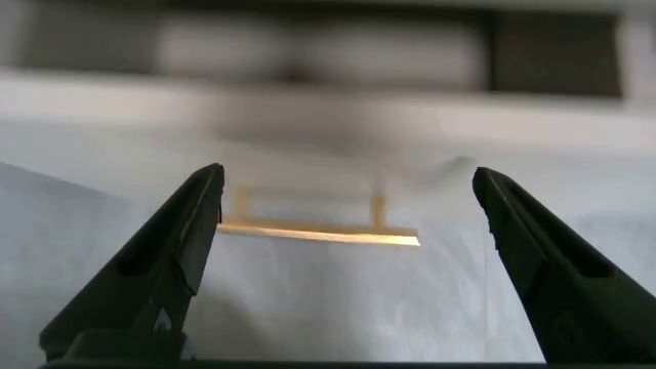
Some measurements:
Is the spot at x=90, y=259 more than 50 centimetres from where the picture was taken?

yes

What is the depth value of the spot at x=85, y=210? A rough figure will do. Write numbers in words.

sixty-six centimetres

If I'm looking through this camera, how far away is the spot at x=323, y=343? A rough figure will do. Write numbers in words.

sixty centimetres

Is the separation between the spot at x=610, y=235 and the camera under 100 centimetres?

yes

